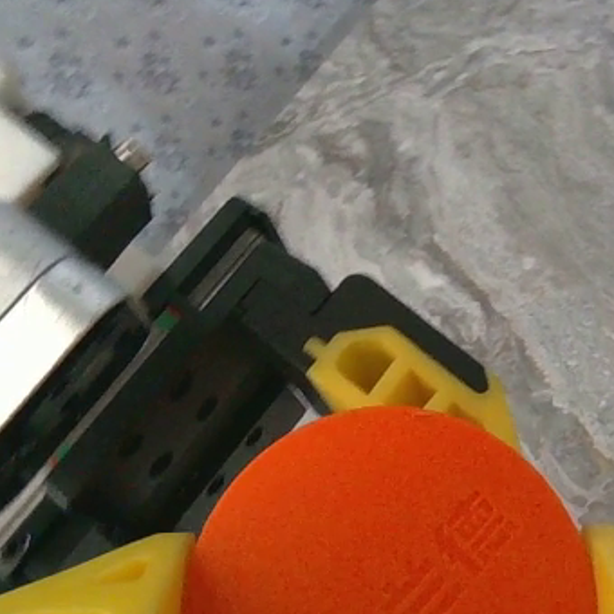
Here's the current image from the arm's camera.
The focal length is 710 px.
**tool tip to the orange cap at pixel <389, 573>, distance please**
Approx. 0.014 m

